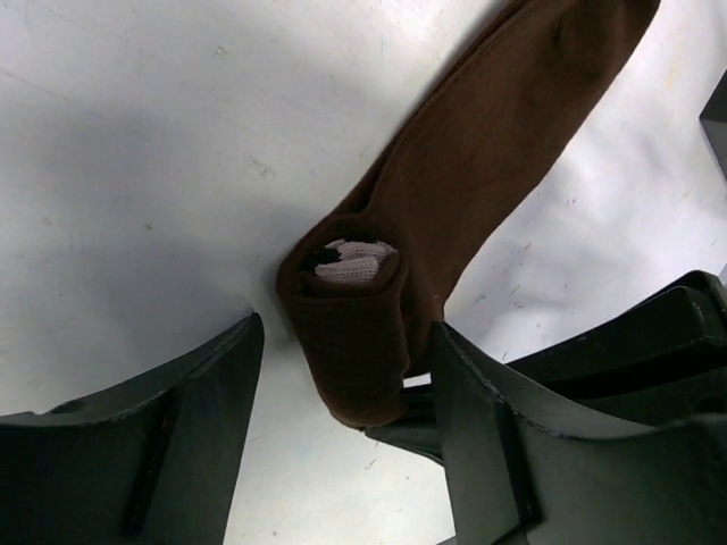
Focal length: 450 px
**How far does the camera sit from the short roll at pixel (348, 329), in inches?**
5.7 in

